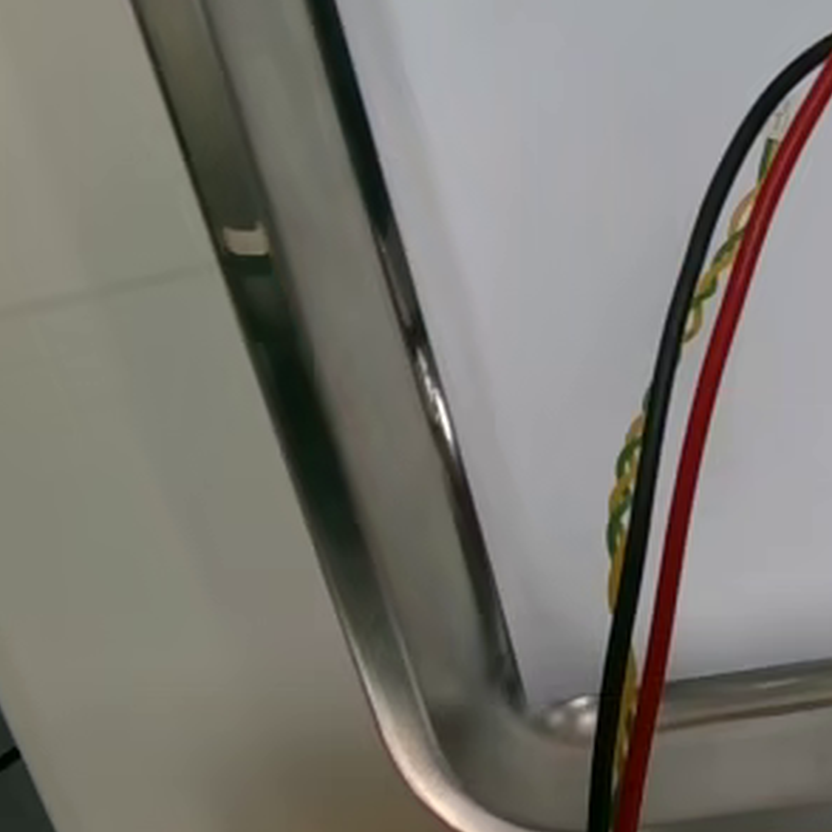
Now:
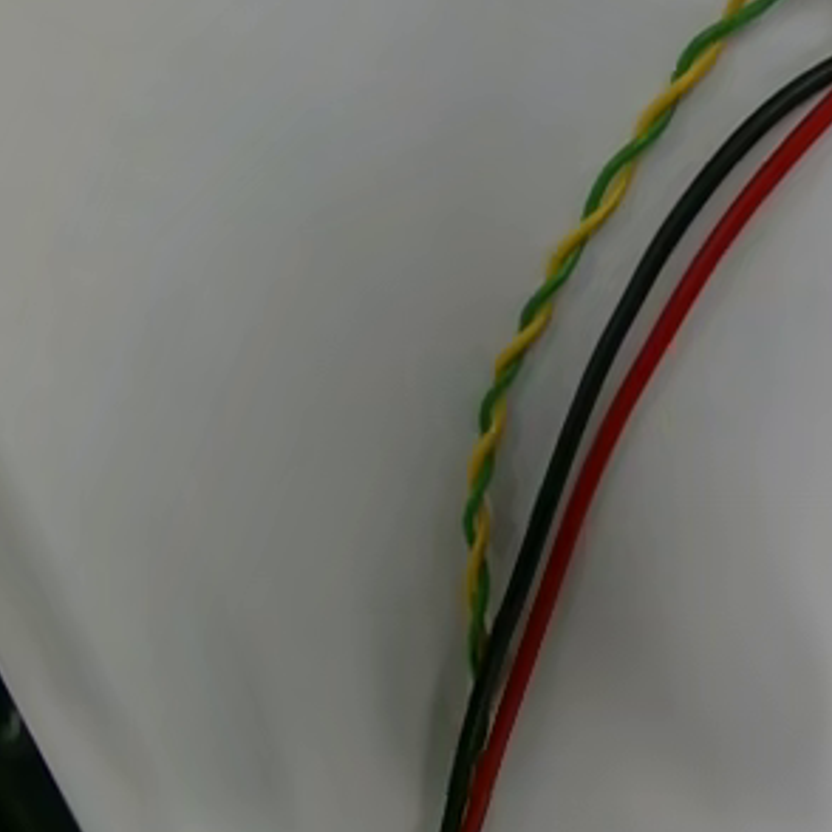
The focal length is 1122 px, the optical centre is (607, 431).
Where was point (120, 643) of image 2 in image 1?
[447, 149]
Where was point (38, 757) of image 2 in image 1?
[394, 215]
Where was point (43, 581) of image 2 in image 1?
[413, 110]
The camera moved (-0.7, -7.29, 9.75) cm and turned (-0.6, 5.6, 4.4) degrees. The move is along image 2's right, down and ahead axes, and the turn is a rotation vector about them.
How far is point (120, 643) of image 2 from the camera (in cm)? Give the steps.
In image 1: (447, 149)
Lens distortion: small
Without the rotation = (447, 149) rotated by (0.6, -5.6, -4.4) degrees = (310, 148)
Disparity in y = 148 - 643 = -495 px
Pixels from centre = 148 - 431 = -283 px
Depth = (focal length * move down - pixels from centre * move ahead) / disparity = (1122 * (-7.29) - (-283) * 9.75) / (-495) = (-8179.38 - (-2759.25)) / (-495) = -5420.13 / (-495) = 10.9 cm
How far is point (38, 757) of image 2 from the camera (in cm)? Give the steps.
In image 1: (394, 215)
Lens distortion: small
Without the rotation = (394, 215) rotated by (0.6, -5.6, -4.4) degrees = (260, 219)
Disparity in y = 219 - 757 = -538 px
Pixels from centre = 219 - 431 = -212 px
Depth = (focal length * move down - pixels from centre * move ahead) / disparity = (1122 * (-7.29) - (-212) * 9.75) / (-538) = (-8179.38 - (-2067)) / (-538) = -6112.38 / (-538) = 11.4 cm
